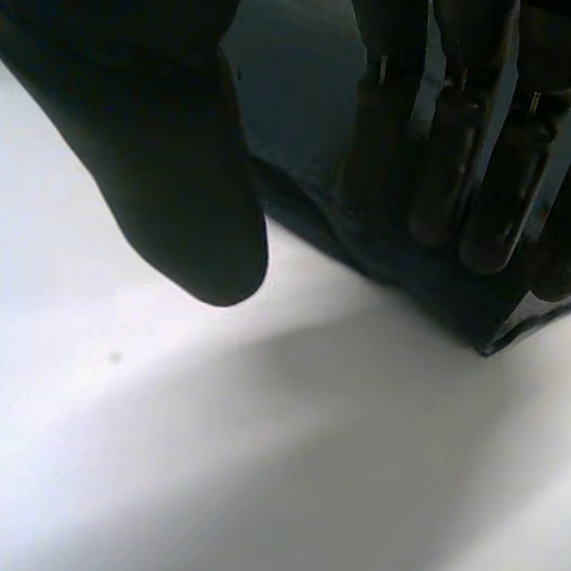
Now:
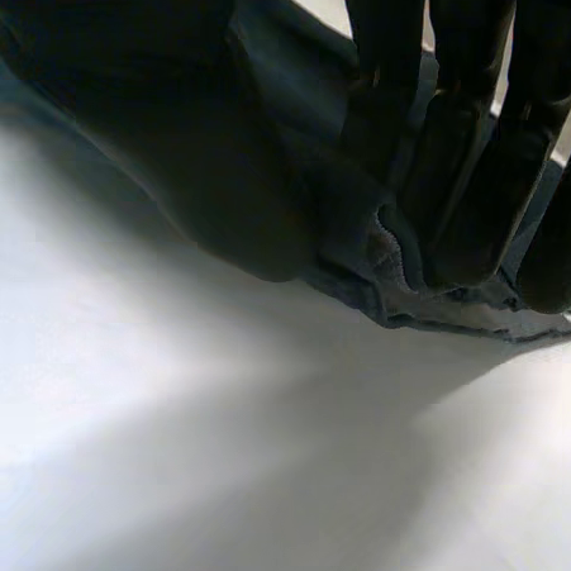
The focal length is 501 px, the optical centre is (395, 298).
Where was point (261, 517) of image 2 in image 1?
[501, 377]
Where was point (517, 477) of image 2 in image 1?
out of view
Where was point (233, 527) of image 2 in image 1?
[483, 383]
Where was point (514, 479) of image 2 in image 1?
out of view
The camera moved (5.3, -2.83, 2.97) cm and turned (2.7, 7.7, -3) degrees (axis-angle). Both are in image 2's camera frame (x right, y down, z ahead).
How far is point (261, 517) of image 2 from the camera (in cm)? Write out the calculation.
In image 1: (501, 377)
Lens distortion: small
With the camera's turn undone = (501, 377) rotated by (-2.7, -7.7, 3) degrees = (428, 403)
Disparity in x = 428 - 261 = 167 px
Pixels from centre = 428 - 395 = 33 px
Depth = (focal length * move right - pixels from centre * move ahead) / disparity = (501 * 5.3 - 33 * 2.97) / 167 = (2655.3 - 98.01) / 167 = 2557.29 / 167 = 15.3 cm
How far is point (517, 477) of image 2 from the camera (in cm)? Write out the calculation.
In image 1: out of view, so can't triangulate
Depth by eye ≈ 20.9 cm
